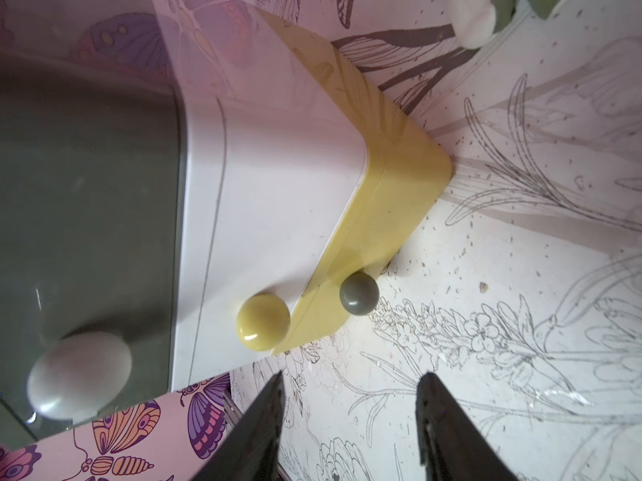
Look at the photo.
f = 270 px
(1) If the grey knob seen at [359, 297] drifted to the left in the image and the white knob seen at [80, 377] didn't move, would the two get closer horizontally?
Solution: yes
(2) As the wrist camera sees it, which direction, right or left, brings the gripper toward contact with the white knob seen at [80, 377]?
Solution: left
(3) If depth keying removed only the more distant of the white knob seen at [80, 377] and the grey knob seen at [359, 297], would the grey knob seen at [359, 297] disappear from the picture?
Solution: yes
